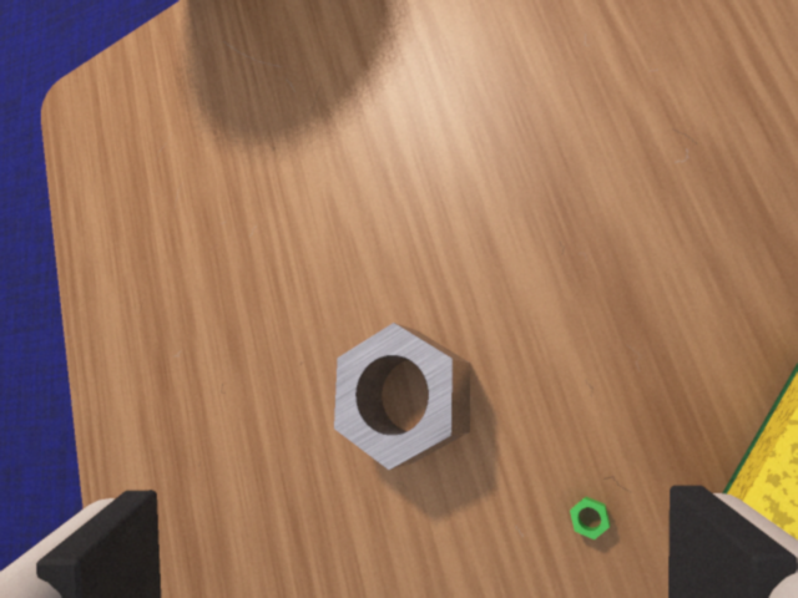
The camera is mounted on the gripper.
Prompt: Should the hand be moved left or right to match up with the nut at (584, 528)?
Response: I'm going with right.

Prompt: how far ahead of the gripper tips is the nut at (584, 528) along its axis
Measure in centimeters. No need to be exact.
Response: Approximately 7 centimeters.

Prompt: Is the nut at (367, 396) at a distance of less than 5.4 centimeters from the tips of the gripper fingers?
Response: no

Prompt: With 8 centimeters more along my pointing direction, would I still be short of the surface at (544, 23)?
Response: yes

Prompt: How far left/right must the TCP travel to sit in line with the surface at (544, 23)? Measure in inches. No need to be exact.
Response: Approximately 2 inches to the right.

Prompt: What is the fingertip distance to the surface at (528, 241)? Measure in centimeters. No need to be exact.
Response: My estimate: 12 centimeters.

